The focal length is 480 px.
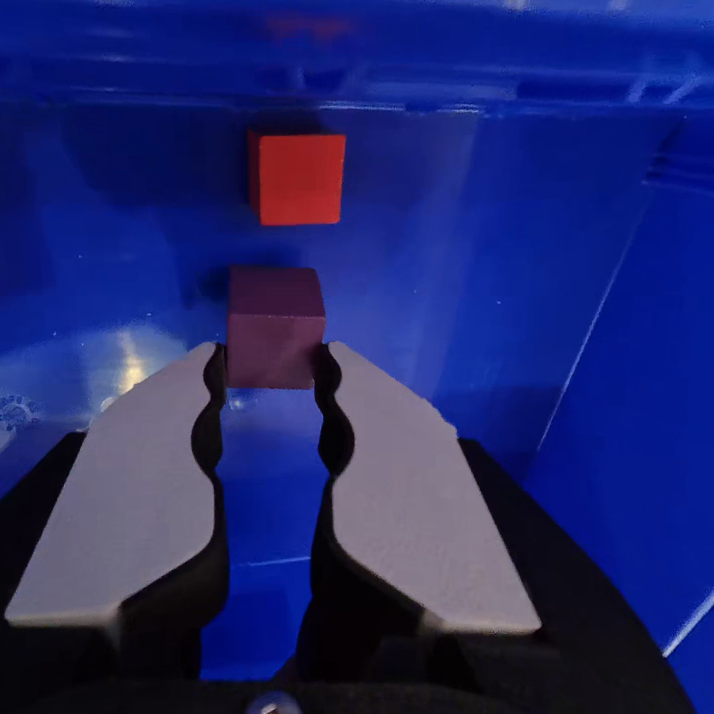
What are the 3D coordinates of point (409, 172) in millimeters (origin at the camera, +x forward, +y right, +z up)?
(148, 12, 52)

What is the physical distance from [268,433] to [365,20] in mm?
152

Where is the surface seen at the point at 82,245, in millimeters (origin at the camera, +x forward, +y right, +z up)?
(125, -78, 31)

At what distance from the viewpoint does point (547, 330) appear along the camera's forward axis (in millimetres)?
196

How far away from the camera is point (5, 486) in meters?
0.15

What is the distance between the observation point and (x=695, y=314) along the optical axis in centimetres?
16.8

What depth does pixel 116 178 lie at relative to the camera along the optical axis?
0.12m

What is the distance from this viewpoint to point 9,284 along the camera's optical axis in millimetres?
122

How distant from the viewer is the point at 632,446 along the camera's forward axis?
189 mm

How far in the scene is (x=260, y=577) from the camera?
0.21 metres

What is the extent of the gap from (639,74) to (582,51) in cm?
1.4

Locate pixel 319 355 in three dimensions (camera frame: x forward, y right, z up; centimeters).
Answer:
(12.9, -1.2, 0.0)

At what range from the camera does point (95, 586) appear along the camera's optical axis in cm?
5.8

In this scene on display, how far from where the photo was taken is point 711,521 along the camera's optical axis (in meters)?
0.17
